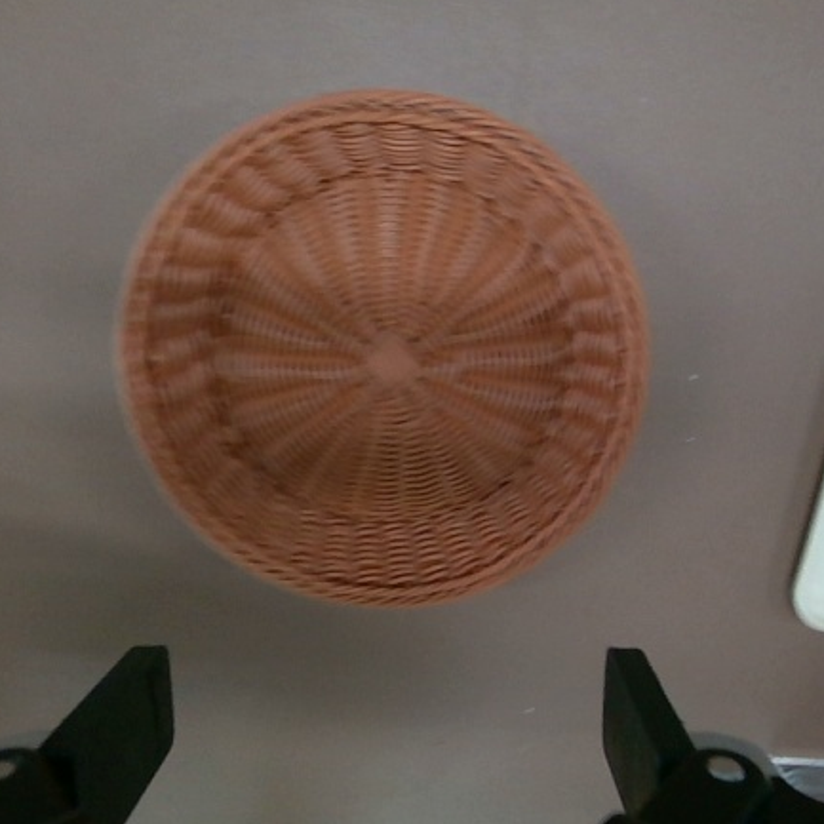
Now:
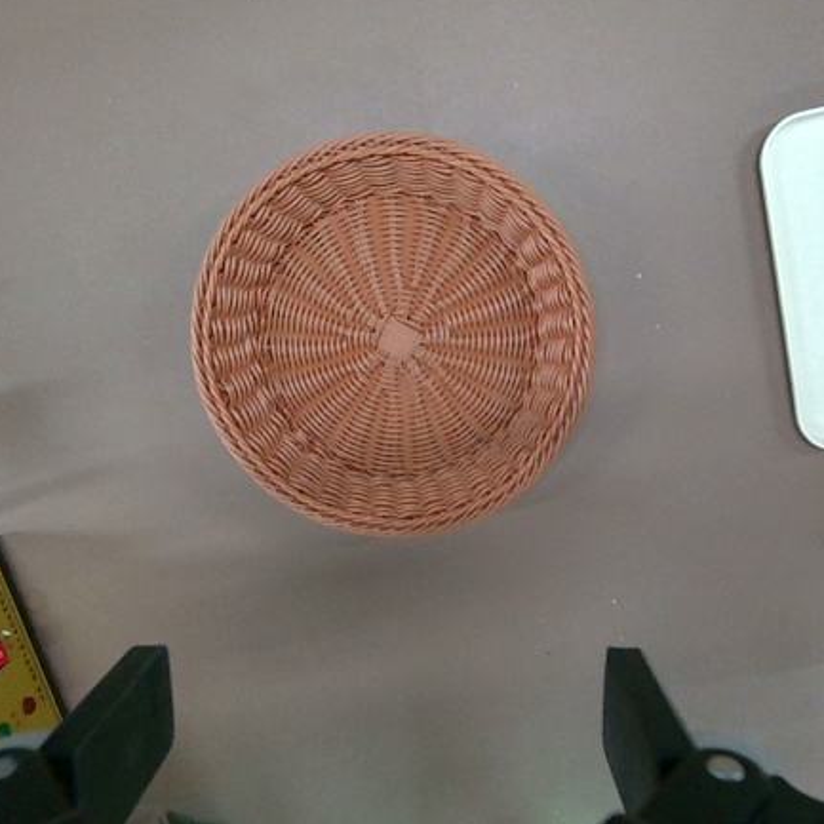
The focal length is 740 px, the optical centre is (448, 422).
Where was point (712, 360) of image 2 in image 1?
[733, 494]
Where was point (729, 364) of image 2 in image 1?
[749, 504]
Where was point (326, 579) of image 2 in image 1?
[210, 600]
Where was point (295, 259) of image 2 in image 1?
[296, 219]
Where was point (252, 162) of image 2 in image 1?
[278, 70]
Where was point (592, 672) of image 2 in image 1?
[480, 772]
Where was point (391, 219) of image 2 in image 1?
[433, 212]
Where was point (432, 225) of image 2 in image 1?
[482, 238]
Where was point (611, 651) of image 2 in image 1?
on the gripper
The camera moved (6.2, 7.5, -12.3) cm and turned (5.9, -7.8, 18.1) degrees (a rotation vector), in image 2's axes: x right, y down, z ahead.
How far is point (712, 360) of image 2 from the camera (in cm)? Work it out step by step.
Match in image 1: (733, 494)
Lens distortion: small
With the camera's turn undone = (733, 494) rotated by (-5.9, 7.8, -18.1) degrees = (879, 462)
Shift in x = 879 - 712 = 167 px
Pixels from centre = 879 - 448 = 431 px
Depth = (focal length * move right - pixels from centre * move ahead) / shift = (740 * 6.2 - 431 * (-12.3)) / 167 = (4588 - (-5301.3)) / 167 = 9889.3 / 167 = 59.2 cm
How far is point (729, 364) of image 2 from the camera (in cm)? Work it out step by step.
Match in image 1: (749, 504)
Lens distortion: small
With the camera's turn undone = (749, 504) rotated by (-5.9, 7.8, -18.1) degrees = (901, 467)
Shift in x = 901 - 729 = 172 px
Pixels from centre = 901 - 448 = 453 px
Depth = (focal length * move right - pixels from centre * move ahead) / shift = (740 * 6.2 - 453 * (-12.3)) / 172 = (4588 - (-5571.9)) / 172 = 10159.9 / 172 = 59.1 cm
